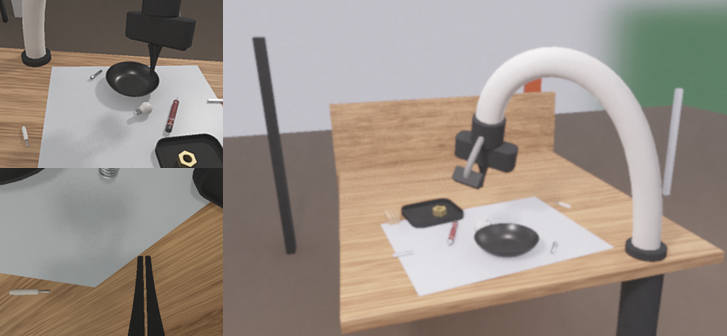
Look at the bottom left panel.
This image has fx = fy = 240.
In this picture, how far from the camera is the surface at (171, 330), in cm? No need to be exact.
79 cm
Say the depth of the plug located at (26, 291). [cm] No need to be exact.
38 cm
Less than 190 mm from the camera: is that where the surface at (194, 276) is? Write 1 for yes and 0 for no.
0
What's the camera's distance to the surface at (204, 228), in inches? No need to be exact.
13 in
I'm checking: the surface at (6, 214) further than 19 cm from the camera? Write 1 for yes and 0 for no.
1
